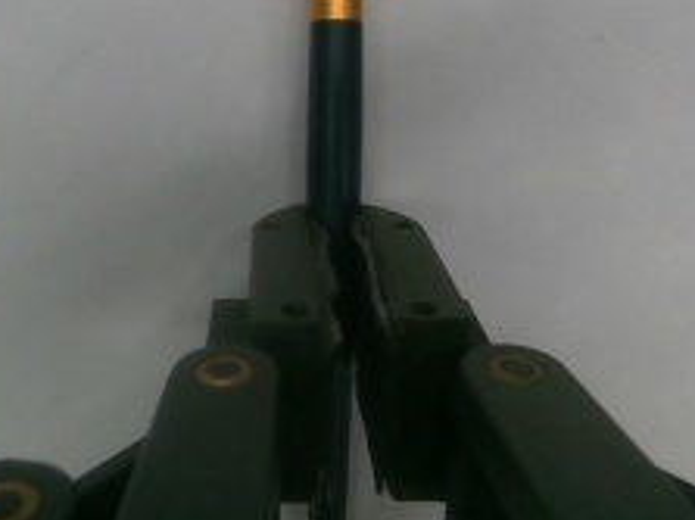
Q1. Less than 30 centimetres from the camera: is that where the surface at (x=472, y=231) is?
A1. Yes

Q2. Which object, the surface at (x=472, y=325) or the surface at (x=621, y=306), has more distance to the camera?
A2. surface at (x=621, y=306)

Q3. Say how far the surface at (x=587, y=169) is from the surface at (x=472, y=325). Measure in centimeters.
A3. 5.6

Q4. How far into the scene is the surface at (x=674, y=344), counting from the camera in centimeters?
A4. 13.0

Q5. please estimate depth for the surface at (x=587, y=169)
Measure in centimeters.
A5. 11.9

